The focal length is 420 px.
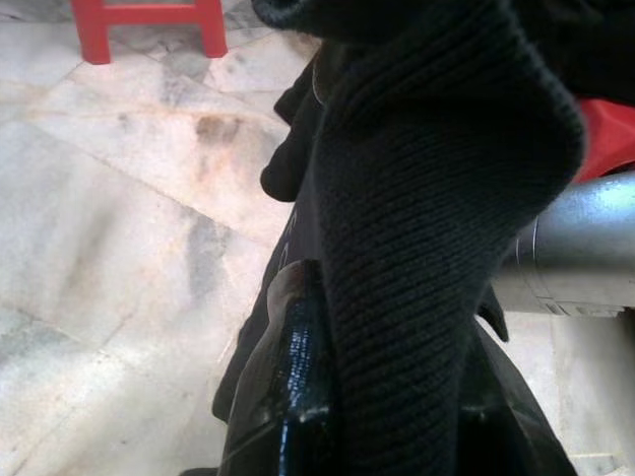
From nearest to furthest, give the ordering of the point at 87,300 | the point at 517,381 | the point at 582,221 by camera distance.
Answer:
the point at 517,381, the point at 582,221, the point at 87,300

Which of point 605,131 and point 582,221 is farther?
point 605,131

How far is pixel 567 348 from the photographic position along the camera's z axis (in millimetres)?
900

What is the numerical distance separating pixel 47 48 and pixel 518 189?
1.167 m

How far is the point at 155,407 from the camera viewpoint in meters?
0.659

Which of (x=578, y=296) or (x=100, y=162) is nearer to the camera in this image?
(x=578, y=296)

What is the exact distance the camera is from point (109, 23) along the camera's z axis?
88.5cm

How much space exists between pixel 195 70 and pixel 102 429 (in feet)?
2.581

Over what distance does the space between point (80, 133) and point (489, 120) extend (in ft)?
3.214

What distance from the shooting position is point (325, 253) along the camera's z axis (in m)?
0.061

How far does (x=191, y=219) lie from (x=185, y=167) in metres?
0.125

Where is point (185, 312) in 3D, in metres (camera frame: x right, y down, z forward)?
(-0.235, 0.132, 0.740)

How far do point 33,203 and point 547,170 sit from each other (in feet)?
3.012

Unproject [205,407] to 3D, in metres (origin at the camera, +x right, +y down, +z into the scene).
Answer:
(-0.182, 0.277, 0.676)

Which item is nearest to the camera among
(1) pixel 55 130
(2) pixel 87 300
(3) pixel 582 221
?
(3) pixel 582 221

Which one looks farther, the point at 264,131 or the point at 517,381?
the point at 264,131

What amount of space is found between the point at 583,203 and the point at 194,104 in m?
0.878

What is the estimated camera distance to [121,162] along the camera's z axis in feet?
2.798

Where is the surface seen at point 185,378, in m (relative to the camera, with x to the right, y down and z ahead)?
(-0.219, 0.233, 0.689)

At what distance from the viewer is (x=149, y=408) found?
657mm

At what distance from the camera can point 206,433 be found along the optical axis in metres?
0.659

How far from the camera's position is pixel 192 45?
40.71 inches

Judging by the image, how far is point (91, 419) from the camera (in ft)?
2.078
